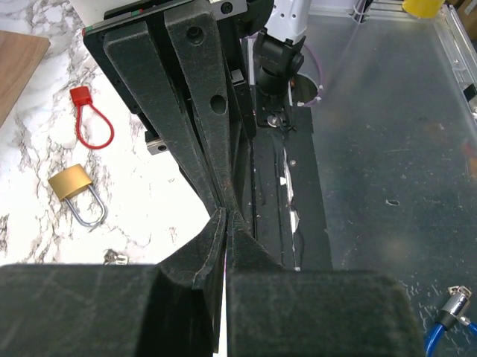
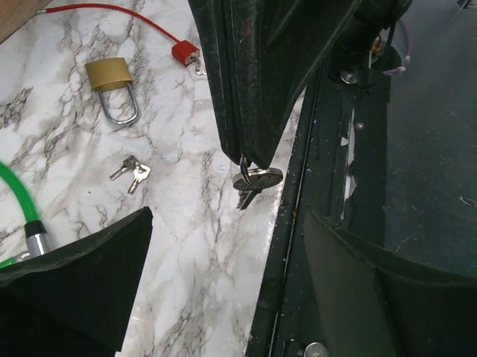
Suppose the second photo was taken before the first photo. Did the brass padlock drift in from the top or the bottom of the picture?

the top

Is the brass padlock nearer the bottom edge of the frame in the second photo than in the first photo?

no

